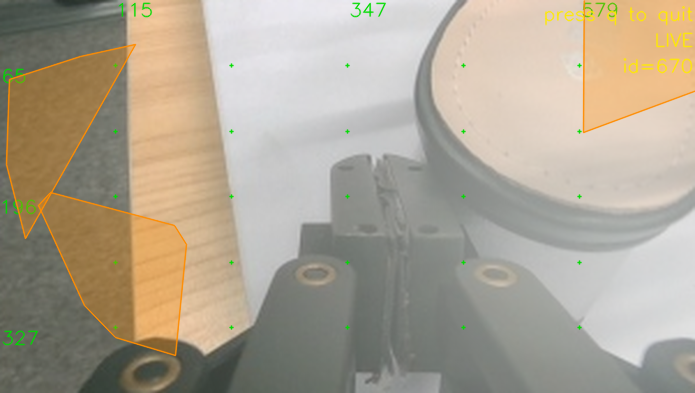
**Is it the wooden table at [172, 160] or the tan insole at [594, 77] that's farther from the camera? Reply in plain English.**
The wooden table is the farther one.

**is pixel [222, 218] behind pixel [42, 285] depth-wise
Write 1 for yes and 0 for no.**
0

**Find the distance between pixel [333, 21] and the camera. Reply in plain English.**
Around 16.5 centimetres.

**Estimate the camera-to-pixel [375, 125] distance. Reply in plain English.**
Its depth is about 14.4 centimetres.

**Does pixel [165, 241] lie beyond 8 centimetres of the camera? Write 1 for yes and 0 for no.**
1

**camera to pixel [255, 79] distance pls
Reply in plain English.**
Its depth is about 15.3 centimetres.

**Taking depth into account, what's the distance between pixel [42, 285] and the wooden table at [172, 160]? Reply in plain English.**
About 77.4 centimetres, straight-line.

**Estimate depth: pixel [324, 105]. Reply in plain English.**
I'd say 14.8 centimetres.

